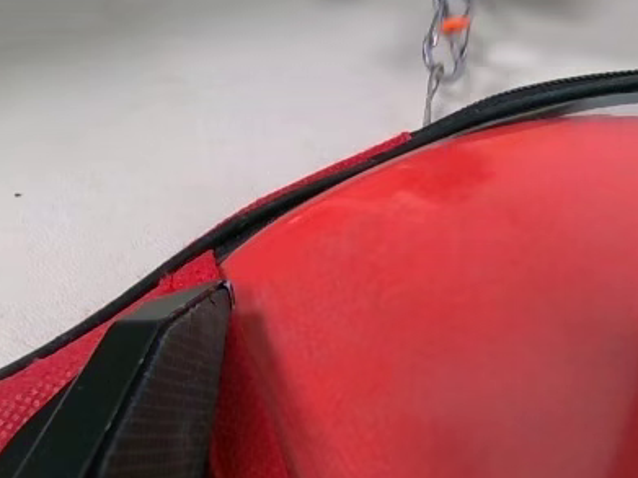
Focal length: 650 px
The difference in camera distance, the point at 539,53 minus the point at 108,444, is 13 cm.
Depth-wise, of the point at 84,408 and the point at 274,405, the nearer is the point at 84,408.
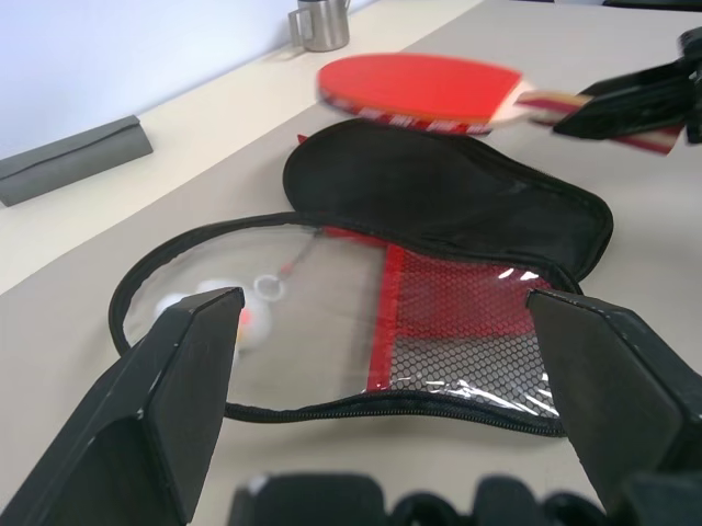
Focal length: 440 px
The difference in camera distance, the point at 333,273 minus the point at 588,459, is 24 cm.
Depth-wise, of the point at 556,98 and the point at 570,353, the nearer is the point at 570,353.
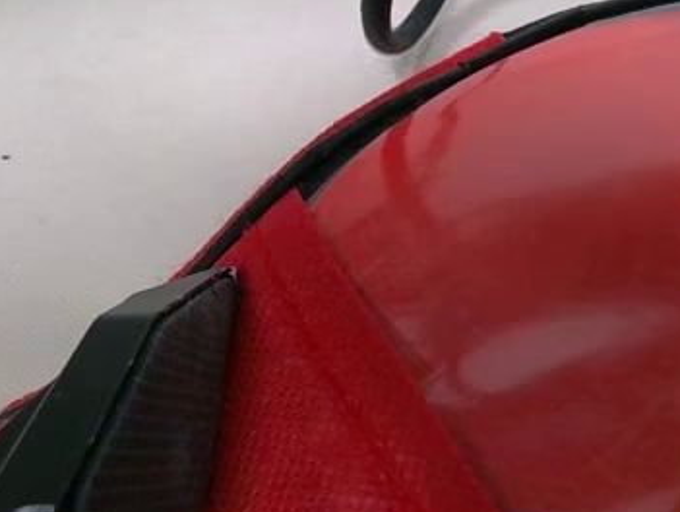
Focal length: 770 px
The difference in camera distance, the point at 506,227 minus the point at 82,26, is -8 cm.
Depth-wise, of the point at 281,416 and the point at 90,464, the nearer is the point at 90,464.
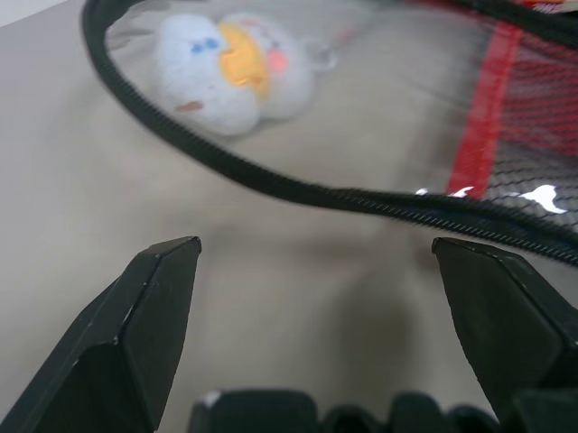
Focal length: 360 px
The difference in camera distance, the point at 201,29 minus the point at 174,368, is 6 cm.
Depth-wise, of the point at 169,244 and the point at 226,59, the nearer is the point at 169,244.
